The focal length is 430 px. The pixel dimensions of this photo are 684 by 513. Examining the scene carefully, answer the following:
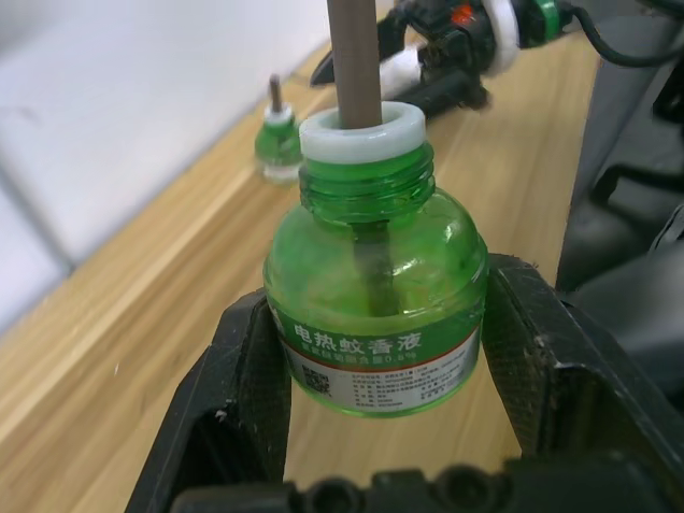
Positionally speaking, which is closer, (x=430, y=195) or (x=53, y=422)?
(x=430, y=195)

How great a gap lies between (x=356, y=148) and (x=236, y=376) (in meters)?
0.040

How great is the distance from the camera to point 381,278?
2.80 inches

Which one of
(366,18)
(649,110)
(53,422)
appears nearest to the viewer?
(366,18)

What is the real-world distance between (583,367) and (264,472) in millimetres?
52

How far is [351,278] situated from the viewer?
72mm

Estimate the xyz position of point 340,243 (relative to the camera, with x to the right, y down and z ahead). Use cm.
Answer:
(0.0, -0.2, 7.4)

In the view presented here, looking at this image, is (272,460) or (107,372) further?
(107,372)

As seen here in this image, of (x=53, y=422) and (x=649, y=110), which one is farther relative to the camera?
(x=649, y=110)

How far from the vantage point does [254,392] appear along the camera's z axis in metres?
0.070

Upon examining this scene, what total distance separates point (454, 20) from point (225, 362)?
0.277 m

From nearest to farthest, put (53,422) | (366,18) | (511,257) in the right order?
(366,18) → (511,257) → (53,422)

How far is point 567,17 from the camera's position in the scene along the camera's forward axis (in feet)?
0.907

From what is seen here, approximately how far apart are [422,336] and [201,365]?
3.8cm

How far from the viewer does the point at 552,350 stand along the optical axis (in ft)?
0.207

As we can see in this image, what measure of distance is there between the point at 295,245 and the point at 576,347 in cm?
4.9

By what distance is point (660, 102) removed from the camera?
79.9 centimetres

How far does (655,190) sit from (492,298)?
3.288 ft

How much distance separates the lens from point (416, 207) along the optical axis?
0.073m

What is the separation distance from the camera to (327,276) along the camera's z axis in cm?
7.3

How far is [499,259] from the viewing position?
89mm

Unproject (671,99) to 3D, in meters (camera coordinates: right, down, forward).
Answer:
(0.612, -0.292, 0.774)

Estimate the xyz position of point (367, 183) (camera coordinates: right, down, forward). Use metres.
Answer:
(0.004, -0.012, 0.069)
